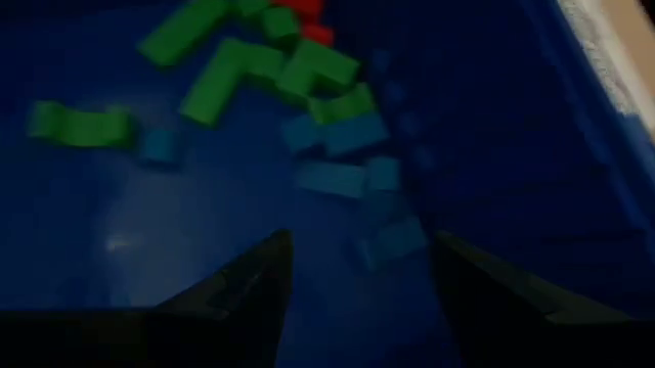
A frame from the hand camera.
Check whether the long green brick near (206, 101) measures more than 53 millimeters from side to side.
no

In the real world, how wide is the small blue block near (329, 178) in millimeters?
About 26 millimeters.

At what distance from the camera does the small blue block near (329, 178) appear in millimeters?
Maybe 292 millimeters.

wondering how long the small blue block near (329, 178) is
Measure in millimeters.
62 millimeters, roughly.

